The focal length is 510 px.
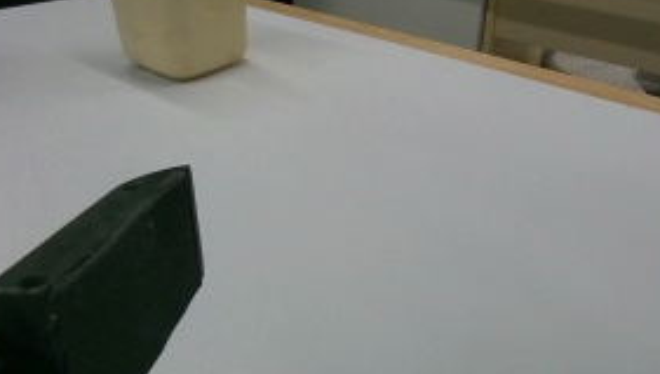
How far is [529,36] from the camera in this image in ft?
4.727

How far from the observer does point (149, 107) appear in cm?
37.6

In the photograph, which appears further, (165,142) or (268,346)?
(165,142)

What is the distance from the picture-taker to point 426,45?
0.550 meters

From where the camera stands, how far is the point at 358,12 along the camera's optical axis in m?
1.721

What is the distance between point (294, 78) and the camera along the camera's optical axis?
423 mm

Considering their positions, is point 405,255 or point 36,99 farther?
point 36,99

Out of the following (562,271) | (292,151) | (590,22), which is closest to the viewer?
(562,271)

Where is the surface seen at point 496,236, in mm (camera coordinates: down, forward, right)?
(25, 249, 84)

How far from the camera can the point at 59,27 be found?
20.89 inches

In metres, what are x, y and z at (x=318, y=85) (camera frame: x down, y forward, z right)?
(-0.081, 0.410, -0.008)

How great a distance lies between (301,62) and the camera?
0.455 m

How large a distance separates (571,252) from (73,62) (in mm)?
415

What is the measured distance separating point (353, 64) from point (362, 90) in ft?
0.185

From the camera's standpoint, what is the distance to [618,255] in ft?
0.767

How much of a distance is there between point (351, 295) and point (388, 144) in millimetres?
134

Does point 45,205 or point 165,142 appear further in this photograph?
point 165,142

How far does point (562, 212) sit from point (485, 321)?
9.5 cm

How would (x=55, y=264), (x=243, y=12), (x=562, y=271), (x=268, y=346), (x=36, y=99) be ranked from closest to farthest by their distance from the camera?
(x=55, y=264) < (x=268, y=346) < (x=562, y=271) < (x=36, y=99) < (x=243, y=12)

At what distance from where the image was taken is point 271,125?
350mm

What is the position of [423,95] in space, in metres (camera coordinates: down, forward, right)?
(-0.072, 0.393, 0.075)

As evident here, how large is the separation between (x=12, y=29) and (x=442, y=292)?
50.7 cm

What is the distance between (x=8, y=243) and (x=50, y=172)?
62 millimetres
